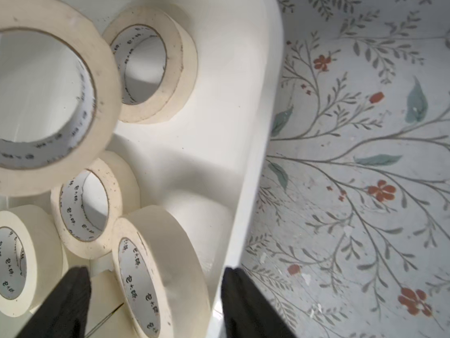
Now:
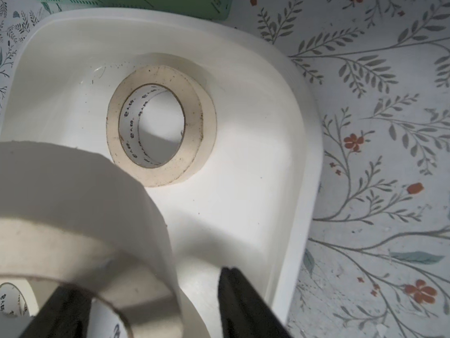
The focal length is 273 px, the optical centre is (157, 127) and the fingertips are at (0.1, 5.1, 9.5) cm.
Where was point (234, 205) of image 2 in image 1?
[216, 136]
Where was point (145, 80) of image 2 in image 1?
[129, 22]
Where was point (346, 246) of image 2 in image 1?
[316, 159]
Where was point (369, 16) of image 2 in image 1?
out of view
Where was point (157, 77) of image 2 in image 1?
[140, 17]
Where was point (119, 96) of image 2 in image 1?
[105, 38]
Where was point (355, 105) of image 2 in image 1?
[323, 28]
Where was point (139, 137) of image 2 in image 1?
[125, 83]
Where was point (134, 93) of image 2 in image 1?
[119, 36]
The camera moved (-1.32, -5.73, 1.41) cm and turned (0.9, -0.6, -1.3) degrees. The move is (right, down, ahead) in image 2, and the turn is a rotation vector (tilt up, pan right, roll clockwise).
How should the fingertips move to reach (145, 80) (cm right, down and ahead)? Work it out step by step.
In image 1: (129, 22)
Lens distortion: small, but non-square pixels can throw off triangulation
Estimated depth ≈ 28.7 cm
Right of the camera ≈ -1.3 cm
Down from the camera ≈ -4.6 cm
From the fingertips = (right, down, depth) − fingertips = (-1.3, -4.6, 28.7) − (0.1, 5.1, 9.5) = (-1.4, -9.7, 19.2) cm
Between the fingers? no
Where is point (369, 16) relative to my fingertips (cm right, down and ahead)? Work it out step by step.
In image 1: out of view, so can't triangulate
Estimated depth ≈ 22.3 cm
Right of the camera ≈ 17.4 cm
Down from the camera ≈ -8.4 cm
From the fingertips = (right, down, depth) − fingertips = (17.4, -8.4, 22.3) − (0.1, 5.1, 9.5) = (17.3, -13.5, 12.8) cm
Between the fingers? no
